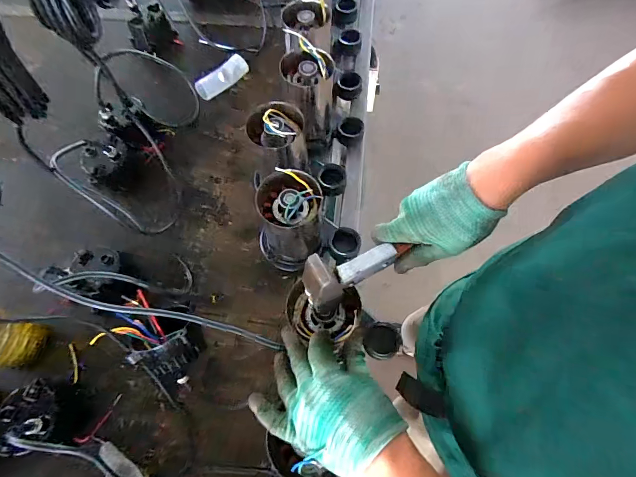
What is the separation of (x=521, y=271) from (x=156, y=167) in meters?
0.664

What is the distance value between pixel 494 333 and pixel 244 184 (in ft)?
1.715

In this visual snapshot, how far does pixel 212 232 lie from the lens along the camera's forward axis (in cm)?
66.0

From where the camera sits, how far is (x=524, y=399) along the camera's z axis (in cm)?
26.8

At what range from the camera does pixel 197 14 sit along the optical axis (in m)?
0.876

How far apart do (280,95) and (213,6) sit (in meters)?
0.302

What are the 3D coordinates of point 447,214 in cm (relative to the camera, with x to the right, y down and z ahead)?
(13.0, -2.4, 36.3)

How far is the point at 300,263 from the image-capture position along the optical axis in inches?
23.77

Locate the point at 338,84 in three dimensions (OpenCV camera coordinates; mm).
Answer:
(44, -323, 755)

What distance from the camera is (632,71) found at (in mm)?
326

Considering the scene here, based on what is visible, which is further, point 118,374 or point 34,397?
point 118,374

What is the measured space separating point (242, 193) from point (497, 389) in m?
0.537

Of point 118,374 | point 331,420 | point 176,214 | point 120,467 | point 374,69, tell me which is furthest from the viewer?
point 374,69

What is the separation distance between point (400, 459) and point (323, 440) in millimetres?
72

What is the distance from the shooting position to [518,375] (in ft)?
0.915

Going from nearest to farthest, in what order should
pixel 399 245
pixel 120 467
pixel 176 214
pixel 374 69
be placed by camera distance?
pixel 399 245
pixel 120 467
pixel 176 214
pixel 374 69

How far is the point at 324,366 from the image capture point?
360 mm

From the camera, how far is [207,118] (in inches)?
30.01

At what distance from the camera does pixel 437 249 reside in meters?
0.384

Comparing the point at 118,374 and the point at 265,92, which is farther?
the point at 265,92

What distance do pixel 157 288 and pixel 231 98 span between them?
1.444 feet

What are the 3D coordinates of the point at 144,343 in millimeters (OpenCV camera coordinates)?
(-253, 153, 527)

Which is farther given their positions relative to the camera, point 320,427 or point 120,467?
point 120,467
